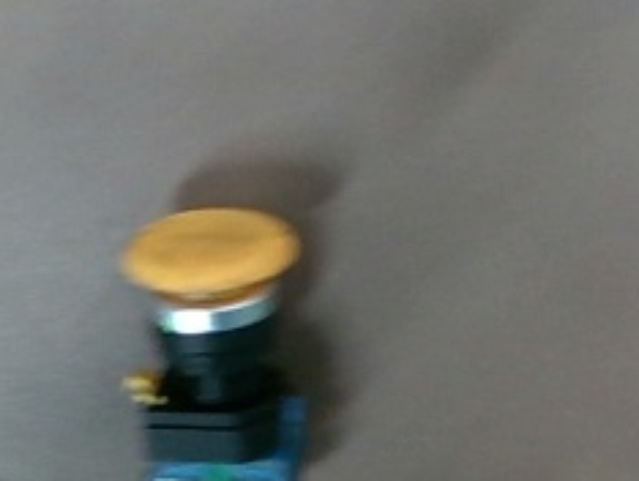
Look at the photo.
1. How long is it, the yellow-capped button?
0.038 meters
